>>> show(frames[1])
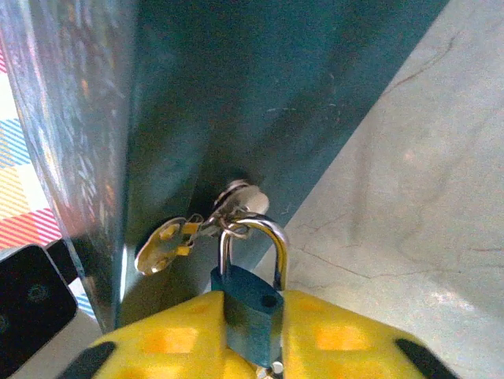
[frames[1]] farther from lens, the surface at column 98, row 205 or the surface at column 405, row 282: the surface at column 405, row 282
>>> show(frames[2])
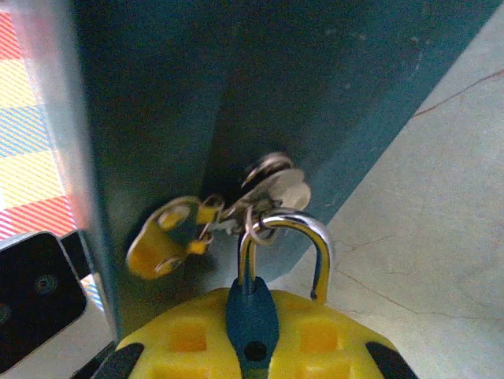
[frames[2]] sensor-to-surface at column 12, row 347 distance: 116 millimeters
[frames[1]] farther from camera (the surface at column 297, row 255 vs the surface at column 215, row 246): the surface at column 297, row 255
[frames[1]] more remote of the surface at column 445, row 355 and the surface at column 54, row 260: the surface at column 54, row 260
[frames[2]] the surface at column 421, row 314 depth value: 90 millimeters
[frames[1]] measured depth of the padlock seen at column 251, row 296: 88 millimeters
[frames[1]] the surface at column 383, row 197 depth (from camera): 96 millimeters
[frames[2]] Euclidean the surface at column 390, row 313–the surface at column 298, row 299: 38 millimeters
